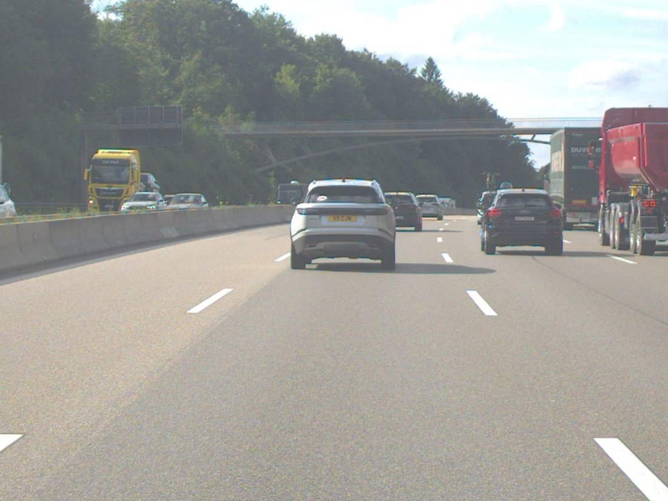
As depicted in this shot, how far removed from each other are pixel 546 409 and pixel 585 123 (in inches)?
2539

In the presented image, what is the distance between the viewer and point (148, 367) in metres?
17.2

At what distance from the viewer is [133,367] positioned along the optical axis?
17.2 m

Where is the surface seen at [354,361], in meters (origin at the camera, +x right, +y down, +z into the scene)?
(0.17, 0.95, 17.96)

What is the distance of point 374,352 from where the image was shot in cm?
1897

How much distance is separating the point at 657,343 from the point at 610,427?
23.0 ft

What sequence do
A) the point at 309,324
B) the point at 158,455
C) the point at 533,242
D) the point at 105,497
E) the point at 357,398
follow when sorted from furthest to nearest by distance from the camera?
the point at 533,242
the point at 309,324
the point at 357,398
the point at 158,455
the point at 105,497

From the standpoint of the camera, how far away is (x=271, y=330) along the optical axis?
2171cm

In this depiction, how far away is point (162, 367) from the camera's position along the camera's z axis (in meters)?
17.2

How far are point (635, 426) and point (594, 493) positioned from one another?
2.81 m

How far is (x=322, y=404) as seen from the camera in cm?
1446

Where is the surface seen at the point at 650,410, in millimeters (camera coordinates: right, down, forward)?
(2140, 1078, 14033)

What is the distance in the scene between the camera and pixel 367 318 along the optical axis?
23.8 m

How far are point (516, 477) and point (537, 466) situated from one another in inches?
15.0

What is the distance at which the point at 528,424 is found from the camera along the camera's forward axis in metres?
13.1

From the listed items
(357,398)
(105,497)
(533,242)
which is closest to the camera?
(105,497)

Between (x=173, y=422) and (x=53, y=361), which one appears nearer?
(x=173, y=422)

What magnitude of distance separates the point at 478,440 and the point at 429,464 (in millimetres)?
1006

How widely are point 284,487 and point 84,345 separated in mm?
9248

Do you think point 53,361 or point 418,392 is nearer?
point 418,392

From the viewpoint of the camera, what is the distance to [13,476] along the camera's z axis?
10850 millimetres

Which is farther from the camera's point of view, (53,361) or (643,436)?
(53,361)

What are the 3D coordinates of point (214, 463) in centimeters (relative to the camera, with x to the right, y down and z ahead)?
(-66, 116, 1144)
